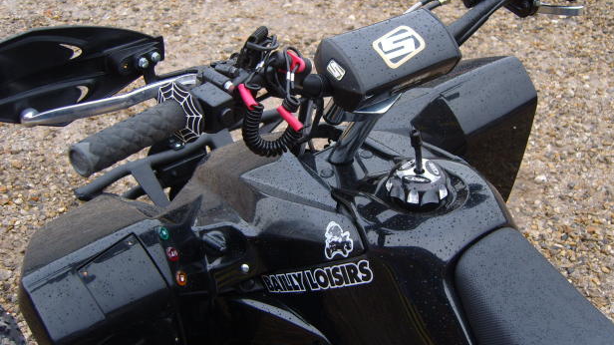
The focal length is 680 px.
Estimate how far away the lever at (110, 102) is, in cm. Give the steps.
Endpoints: (20, 123), (196, 83)
Actual size ≈ 17.1 cm
Size in the image = √((196 - 20)² + (123 - 83)²) = 180 px
Distance = focal length × actual size / size in the image = 680 × 17.1 / 180 = 64.6 cm
